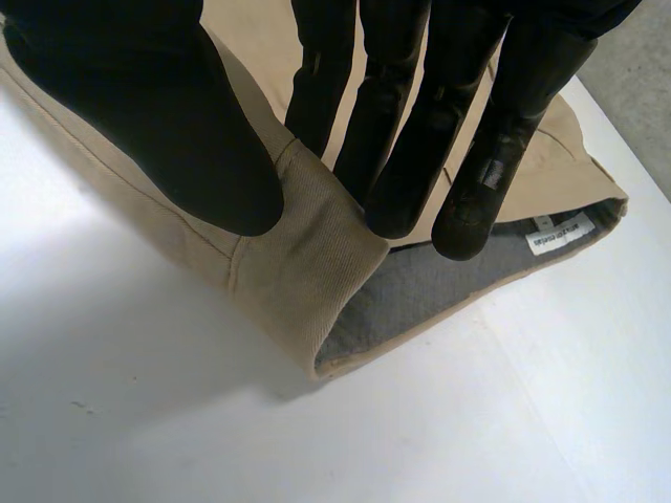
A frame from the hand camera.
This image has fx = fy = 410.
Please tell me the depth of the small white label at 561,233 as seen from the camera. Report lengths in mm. That's 320 millimeters.
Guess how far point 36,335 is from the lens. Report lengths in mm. It's roughly 128 millimeters from the lens.
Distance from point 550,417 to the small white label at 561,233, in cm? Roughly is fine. About 15 centimeters apart.
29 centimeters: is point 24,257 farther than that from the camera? No
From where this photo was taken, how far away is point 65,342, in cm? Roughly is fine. I'd say 13 centimeters.
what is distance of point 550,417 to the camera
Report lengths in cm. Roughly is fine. The camera is 24 centimeters from point 550,417.
